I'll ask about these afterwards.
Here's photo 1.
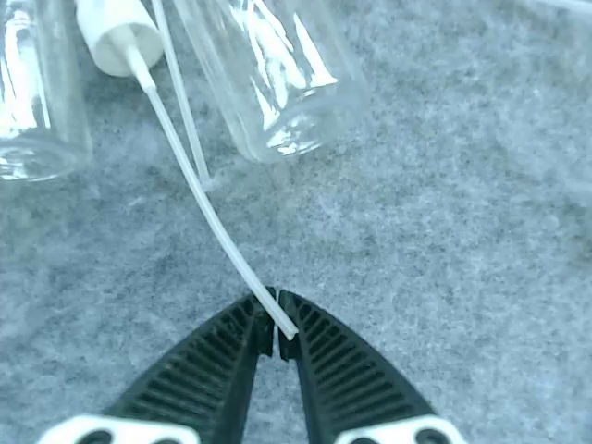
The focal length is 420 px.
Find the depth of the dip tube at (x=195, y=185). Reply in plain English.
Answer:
It's roughly 14.0 cm from the lens.
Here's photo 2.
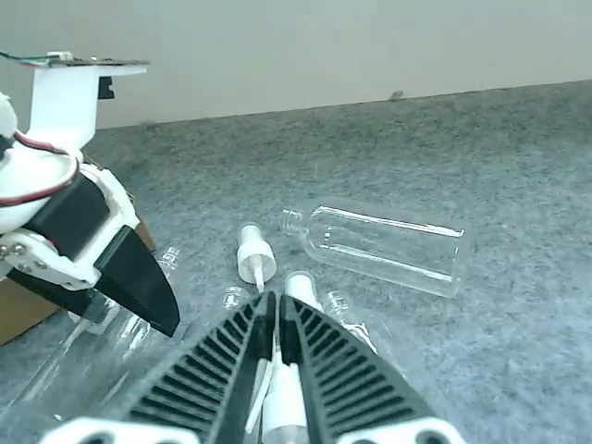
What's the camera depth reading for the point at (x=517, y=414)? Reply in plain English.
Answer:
I'd estimate 17.7 cm.
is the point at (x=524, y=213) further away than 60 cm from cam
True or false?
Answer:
false
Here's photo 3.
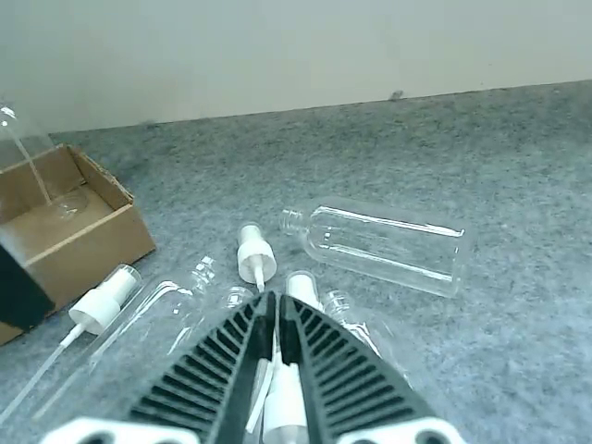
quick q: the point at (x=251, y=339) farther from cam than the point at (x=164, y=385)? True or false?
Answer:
true
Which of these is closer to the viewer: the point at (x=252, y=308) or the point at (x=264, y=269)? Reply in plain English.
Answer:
The point at (x=252, y=308) is closer to the camera.
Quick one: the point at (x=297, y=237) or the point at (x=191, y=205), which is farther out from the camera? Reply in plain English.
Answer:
The point at (x=191, y=205) is more distant.
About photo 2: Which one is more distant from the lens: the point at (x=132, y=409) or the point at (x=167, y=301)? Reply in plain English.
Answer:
Probably the point at (x=167, y=301).
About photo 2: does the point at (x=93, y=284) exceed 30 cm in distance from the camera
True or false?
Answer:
false
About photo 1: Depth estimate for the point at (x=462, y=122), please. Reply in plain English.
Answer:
That's 14.2 cm.
